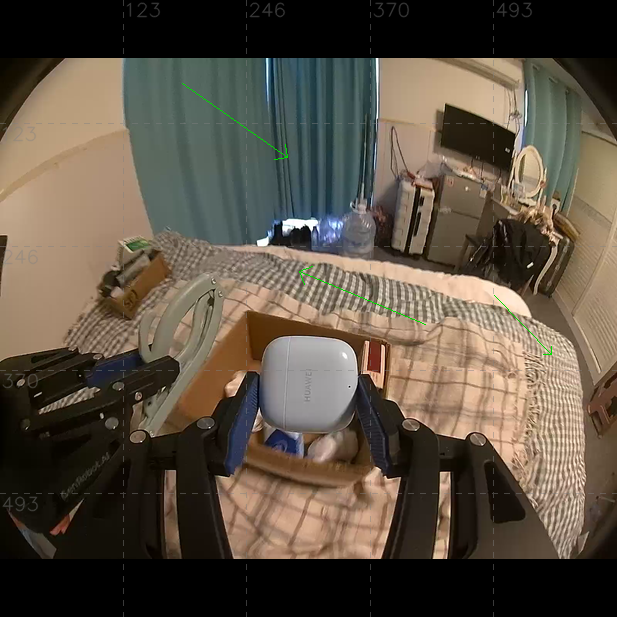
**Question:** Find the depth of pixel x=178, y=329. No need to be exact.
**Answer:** approximately 398 mm

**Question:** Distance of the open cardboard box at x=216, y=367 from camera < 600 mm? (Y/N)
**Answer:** Y

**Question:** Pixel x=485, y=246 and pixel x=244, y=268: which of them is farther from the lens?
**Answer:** pixel x=485, y=246

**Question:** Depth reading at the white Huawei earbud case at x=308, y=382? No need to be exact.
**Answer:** approximately 107 mm

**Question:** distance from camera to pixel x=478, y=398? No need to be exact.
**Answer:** approximately 303 mm

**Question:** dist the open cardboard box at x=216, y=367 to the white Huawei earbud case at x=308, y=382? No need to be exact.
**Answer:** approximately 223 mm

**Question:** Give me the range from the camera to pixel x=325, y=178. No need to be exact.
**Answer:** approximately 1991 mm

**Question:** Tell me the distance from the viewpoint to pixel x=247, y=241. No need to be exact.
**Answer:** approximately 1789 mm

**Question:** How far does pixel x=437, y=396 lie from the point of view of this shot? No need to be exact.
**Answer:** approximately 329 mm

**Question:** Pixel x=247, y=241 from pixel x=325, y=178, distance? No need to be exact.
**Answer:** approximately 981 mm

